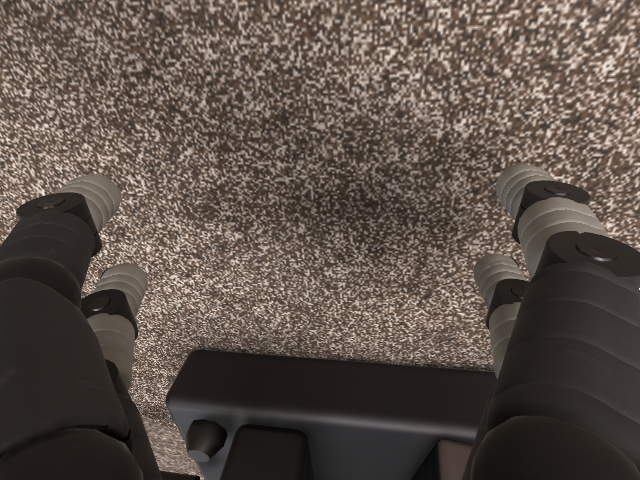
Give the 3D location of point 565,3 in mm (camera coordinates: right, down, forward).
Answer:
(94, -90, 138)

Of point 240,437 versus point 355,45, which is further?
point 240,437

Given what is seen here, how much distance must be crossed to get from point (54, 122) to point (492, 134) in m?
0.227

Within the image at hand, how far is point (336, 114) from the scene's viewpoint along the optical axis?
173 mm

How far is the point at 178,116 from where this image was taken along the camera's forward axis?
185 millimetres

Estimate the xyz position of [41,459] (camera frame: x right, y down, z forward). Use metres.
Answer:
(-0.031, 0.024, 0.040)

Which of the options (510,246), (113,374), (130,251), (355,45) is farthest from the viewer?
(130,251)

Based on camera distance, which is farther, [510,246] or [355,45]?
[510,246]

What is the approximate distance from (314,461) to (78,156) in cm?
25.5

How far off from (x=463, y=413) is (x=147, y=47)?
268 millimetres

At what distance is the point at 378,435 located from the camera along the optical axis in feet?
0.760

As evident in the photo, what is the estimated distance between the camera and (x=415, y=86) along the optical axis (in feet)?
0.529

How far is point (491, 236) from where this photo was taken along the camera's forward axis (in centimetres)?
19.7

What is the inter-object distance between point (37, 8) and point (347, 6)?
0.142m

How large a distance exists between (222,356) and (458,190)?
20.6 centimetres

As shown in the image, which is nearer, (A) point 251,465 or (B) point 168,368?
(A) point 251,465

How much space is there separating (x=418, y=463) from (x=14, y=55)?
0.332 meters

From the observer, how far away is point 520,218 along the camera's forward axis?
0.102 metres

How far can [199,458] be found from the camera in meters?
0.247

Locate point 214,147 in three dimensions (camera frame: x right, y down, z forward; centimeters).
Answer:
(-5.6, -4.9, 19.2)

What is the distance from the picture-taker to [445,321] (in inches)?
9.30

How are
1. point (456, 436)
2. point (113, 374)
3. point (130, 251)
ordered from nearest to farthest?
point (113, 374)
point (456, 436)
point (130, 251)

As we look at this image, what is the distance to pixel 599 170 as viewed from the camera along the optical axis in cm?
17.0
